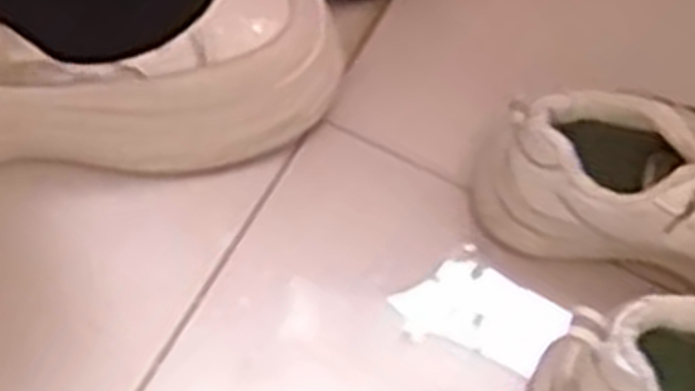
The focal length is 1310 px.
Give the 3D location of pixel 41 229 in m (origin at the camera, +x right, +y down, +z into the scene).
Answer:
(-0.136, 0.015, 0.593)

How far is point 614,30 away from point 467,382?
0.689 ft

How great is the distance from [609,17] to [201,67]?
228 mm

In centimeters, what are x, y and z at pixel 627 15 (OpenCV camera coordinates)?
(14.3, -9.2, 66.8)

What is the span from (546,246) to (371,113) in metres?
0.106

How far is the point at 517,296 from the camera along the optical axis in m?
0.575

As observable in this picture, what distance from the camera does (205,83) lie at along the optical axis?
22.05 inches

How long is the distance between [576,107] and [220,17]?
0.155m

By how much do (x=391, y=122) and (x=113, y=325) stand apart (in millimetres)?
157

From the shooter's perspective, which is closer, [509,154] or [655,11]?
[509,154]

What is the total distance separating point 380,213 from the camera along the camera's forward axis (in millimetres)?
602

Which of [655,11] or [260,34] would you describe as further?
[655,11]

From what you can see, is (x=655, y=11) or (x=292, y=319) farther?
(x=655, y=11)

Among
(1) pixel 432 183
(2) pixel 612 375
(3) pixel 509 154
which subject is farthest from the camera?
(1) pixel 432 183

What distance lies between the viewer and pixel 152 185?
23.51 inches

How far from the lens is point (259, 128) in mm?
584

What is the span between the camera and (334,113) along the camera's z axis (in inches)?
24.30

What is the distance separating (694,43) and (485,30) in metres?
0.112

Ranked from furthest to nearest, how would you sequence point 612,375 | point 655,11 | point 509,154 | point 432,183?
point 655,11, point 432,183, point 509,154, point 612,375

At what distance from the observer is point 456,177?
0.606m

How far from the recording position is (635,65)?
0.657 metres

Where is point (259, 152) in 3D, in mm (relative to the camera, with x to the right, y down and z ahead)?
(-40, -19, 594)

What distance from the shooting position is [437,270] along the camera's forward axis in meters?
0.586
